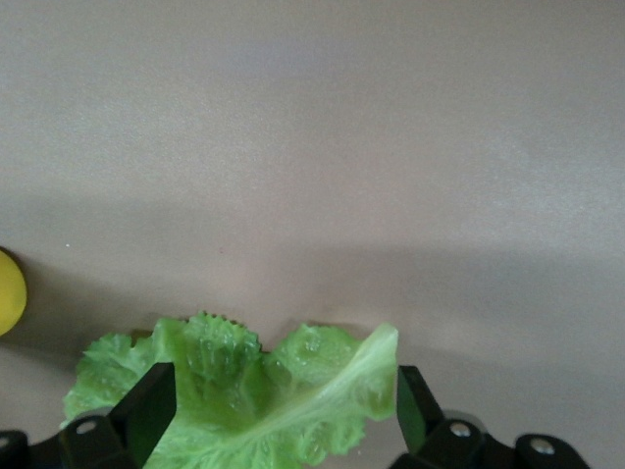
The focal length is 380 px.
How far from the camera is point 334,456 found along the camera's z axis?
189mm

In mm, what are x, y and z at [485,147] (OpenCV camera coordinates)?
(81, -40, 176)

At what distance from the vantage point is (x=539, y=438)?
9.7 centimetres

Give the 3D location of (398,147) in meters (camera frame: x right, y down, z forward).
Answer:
(0.040, -0.040, 0.177)

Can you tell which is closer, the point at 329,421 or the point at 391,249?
the point at 329,421

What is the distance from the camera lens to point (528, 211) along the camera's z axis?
0.583 feet

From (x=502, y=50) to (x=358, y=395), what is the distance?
164 mm

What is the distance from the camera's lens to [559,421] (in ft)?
0.607

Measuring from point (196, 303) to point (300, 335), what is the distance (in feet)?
0.176

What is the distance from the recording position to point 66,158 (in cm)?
18.1

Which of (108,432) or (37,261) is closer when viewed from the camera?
(108,432)

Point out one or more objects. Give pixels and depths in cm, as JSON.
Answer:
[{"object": "ruffled green lettuce leaf", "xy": [254, 392], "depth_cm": 17.2}]

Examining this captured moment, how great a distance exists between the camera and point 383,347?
0.455 feet

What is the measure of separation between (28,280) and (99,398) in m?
0.068

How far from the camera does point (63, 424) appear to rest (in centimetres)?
18.9

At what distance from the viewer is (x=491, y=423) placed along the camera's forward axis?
0.610 feet

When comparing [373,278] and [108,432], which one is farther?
[373,278]

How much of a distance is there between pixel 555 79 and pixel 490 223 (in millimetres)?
72
